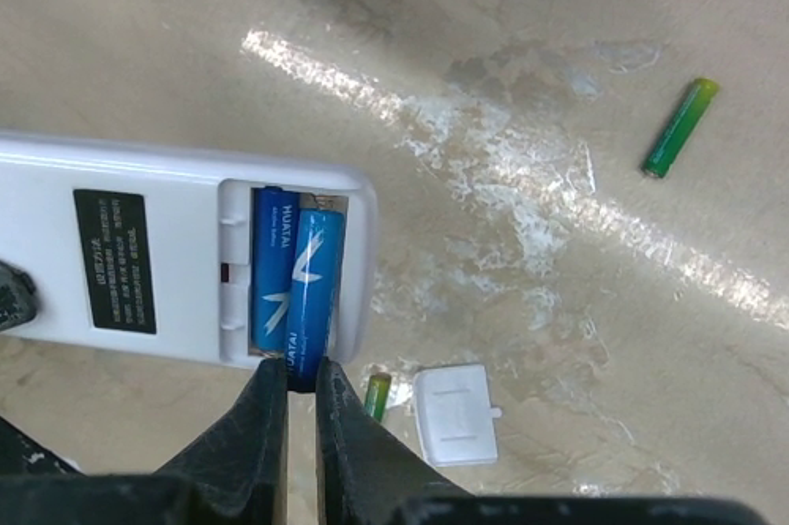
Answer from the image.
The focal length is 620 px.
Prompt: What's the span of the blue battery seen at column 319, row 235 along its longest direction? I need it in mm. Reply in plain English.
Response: I'd say 44 millimetres.

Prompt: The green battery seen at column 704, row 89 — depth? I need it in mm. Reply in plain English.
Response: Looks like 257 millimetres.

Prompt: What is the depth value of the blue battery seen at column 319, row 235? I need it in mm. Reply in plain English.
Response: 137 millimetres, roughly.

